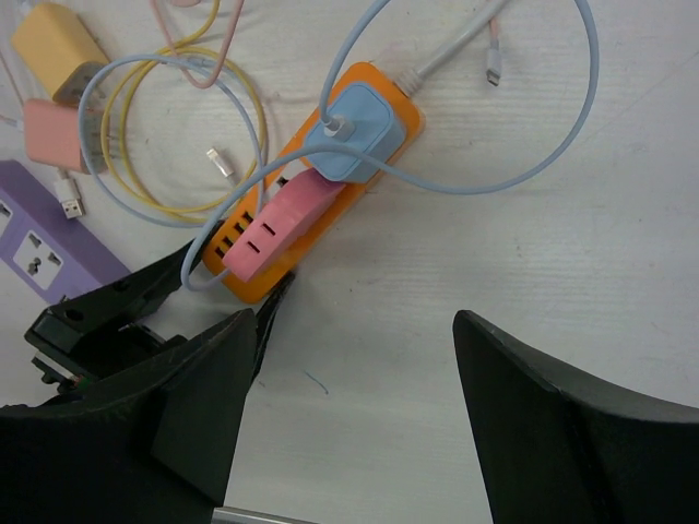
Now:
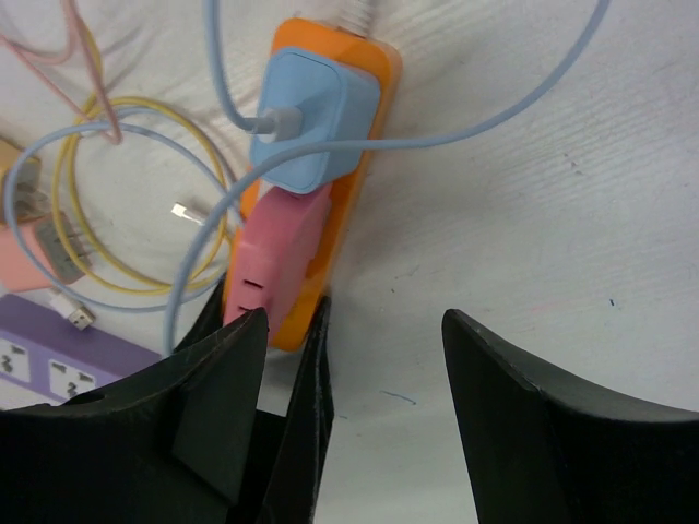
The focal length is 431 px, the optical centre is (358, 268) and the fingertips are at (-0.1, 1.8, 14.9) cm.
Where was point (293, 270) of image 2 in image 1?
[289, 237]
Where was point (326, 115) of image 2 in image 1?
[369, 136]
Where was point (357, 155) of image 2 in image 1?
[373, 172]
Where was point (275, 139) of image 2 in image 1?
[333, 135]
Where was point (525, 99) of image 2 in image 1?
[506, 183]
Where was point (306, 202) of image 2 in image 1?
[329, 189]
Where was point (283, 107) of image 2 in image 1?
[346, 118]
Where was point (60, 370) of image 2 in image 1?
[34, 243]
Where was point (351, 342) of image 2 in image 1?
[297, 320]
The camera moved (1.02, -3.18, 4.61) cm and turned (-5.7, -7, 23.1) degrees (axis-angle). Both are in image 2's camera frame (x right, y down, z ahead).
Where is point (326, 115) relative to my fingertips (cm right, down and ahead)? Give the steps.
Same point in image 1: (369, 136)
Lens distortion: small
With the camera's turn undone = (369, 136) rotated by (5.7, 7, -23.1) degrees = (358, 84)
Shift in x = 358 - 326 = 32 px
Pixels from centre = 358 - 358 = 0 px
Depth = (focal length * move right - pixels from centre * move ahead) / shift = (431 * 1.02 - 0 * 4.61) / 32 = (439.62 - 0) / 32 = 439.62 / 32 = 13.7 cm
Right of the camera = (x - centre x) * depth / focal length = (326 - 358) * 13.7 / 431 = -1.0 cm
Down from the camera = (y - centre y) * depth / focal length = (115 - 268) * 13.7 / 431 = -4.9 cm
From the fingertips = (right, down, depth) - fingertips = (-1.0, -4.9, 13.7) - (-0.1, 1.8, 14.9) = (-0.9, -6.7, -1.2) cm
Between the fingers? no
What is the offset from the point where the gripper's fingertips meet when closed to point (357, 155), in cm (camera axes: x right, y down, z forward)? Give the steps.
Same point in image 1: (373, 172)
Lens distortion: small
With the camera's turn undone = (373, 172) rotated by (5.7, 7, -23.1) degrees = (377, 117)
Shift in y = 117 - 155 = -38 px
Pixels from centre = 117 - 268 = -151 px
Depth = (focal length * move down - pixels from centre * move ahead) / shift = (431 * (-3.18) - (-151) * 4.61) / (-38) = (-1370.58 - (-696.11)) / (-38) = -674.47 / (-38) = 17.7 cm
Right of the camera = (x - centre x) * depth / focal length = (357 - 358) * 17.7 / 431 = 0.0 cm
Down from the camera = (y - centre y) * depth / focal length = (155 - 268) * 17.7 / 431 = -4.6 cm
From the fingertips = (right, down, depth) - fingertips = (0.0, -4.6, 17.7) - (-0.1, 1.8, 14.9) = (0.1, -6.4, 2.8) cm
Between the fingers? no
